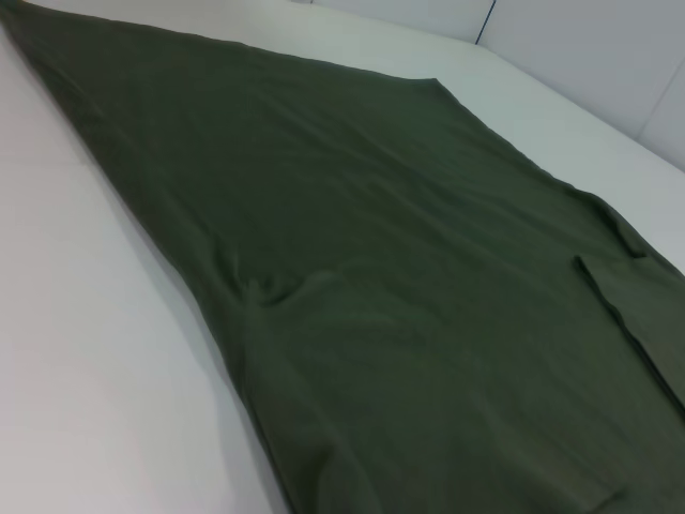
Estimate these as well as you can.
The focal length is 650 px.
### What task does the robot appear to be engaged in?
Possibly folding or flattening a garment

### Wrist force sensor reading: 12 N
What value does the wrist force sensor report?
12 N

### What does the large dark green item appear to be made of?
It appears to be made of soft woven or knitted fabric.

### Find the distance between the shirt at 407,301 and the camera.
38.9 cm

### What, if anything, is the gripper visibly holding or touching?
Nothing visible; no gripper is in view

